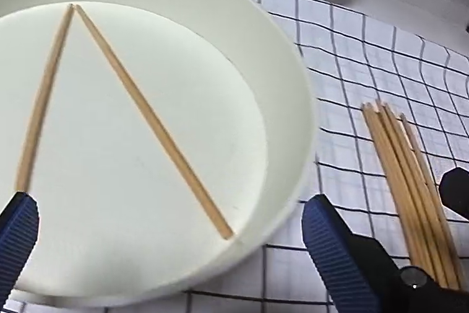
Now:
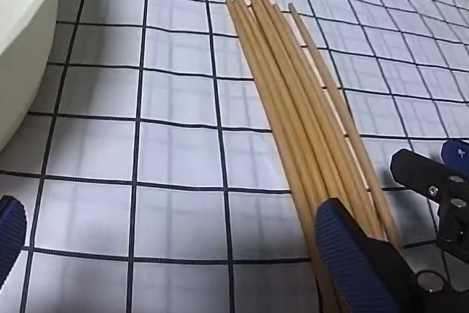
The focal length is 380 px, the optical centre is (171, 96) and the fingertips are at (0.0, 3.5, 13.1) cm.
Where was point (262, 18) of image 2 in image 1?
[387, 124]
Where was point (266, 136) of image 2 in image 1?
[395, 219]
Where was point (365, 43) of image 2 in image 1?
[447, 147]
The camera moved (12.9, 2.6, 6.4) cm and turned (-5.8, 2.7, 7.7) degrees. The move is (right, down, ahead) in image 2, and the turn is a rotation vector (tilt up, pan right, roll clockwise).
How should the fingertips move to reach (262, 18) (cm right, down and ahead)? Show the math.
Match in image 1: (387, 124)
Lens distortion: too large to triangulate
Depth: about 27.5 cm
Right of the camera: about 6.8 cm
Down from the camera: about -5.8 cm
From the fingertips = (right, down, depth) - fingertips = (6.8, -5.8, 27.5) - (0.0, 3.5, 13.1) = (6.8, -9.3, 14.4) cm
Between the fingers? no
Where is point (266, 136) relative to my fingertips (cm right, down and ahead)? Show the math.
Match in image 1: (395, 219)
Lens distortion: too large to triangulate
Depth: about 21.8 cm
Right of the camera: about 5.7 cm
Down from the camera: about 2.3 cm
From the fingertips = (right, down, depth) - fingertips = (5.7, 2.3, 21.8) - (0.0, 3.5, 13.1) = (5.7, -1.2, 8.7) cm
Between the fingers? no
